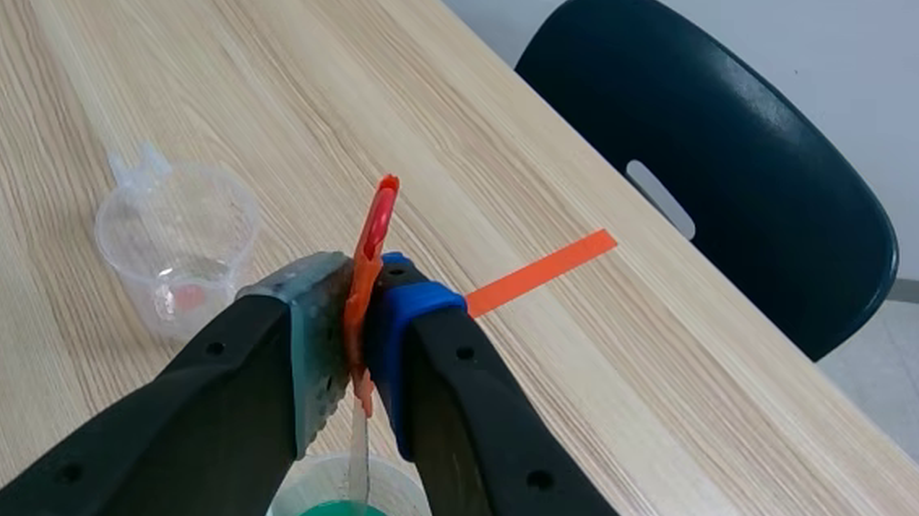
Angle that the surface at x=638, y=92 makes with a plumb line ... 21 degrees
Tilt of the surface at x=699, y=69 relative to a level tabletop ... 46 degrees
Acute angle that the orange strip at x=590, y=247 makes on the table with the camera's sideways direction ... 36 degrees
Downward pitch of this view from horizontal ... 52 degrees
